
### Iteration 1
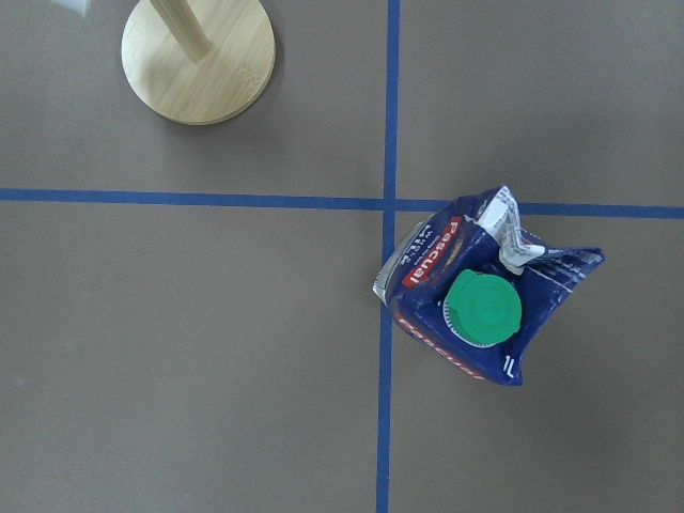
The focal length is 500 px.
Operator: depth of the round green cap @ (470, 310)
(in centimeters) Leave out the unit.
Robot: 21.5

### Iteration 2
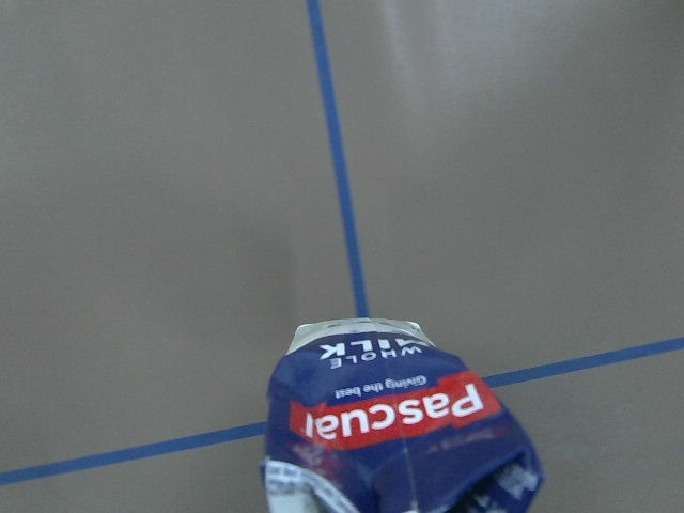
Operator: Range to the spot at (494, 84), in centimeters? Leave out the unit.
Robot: 40.7
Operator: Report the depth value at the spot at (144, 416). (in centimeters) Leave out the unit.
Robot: 39.6
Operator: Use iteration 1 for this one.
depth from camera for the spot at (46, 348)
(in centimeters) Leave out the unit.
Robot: 40.9
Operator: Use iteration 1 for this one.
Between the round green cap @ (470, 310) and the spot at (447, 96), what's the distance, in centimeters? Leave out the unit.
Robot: 26.0
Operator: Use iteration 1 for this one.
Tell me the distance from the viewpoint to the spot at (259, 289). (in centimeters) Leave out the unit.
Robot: 41.1
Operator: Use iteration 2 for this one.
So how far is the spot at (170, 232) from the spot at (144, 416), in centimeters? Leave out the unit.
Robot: 14.8
